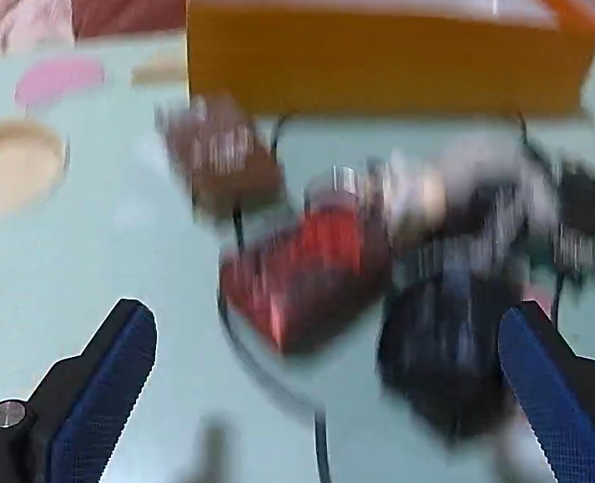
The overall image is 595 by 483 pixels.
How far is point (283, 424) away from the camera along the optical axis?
0.161 m

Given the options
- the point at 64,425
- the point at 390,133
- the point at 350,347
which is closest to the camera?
the point at 64,425

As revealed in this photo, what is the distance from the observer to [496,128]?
10.93 inches

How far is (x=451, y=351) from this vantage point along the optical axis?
0.145 metres

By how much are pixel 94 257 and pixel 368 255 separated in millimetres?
109

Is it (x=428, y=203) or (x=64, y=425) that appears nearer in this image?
(x=64, y=425)

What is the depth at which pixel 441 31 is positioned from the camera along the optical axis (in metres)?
0.229

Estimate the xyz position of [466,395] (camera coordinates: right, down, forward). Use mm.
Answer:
(50, 47, 144)

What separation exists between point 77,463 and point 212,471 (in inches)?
3.34

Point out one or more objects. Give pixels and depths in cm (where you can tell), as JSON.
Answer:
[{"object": "brown packet", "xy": [226, 148], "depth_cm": 21.7}, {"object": "black cable", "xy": [325, 465]}, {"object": "red packet", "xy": [301, 274], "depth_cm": 16.8}, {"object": "orange box", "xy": [376, 48], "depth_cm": 23.5}]

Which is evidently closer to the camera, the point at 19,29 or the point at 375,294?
the point at 375,294

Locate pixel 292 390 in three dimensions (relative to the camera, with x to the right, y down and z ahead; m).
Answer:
(-0.002, 0.051, 0.169)

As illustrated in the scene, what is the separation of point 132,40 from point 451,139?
212mm

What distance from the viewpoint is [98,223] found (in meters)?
0.210

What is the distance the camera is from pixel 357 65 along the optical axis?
0.241 m

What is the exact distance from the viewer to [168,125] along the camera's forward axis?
0.224 meters

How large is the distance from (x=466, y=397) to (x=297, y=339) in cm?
5.6

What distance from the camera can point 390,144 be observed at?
0.258 metres
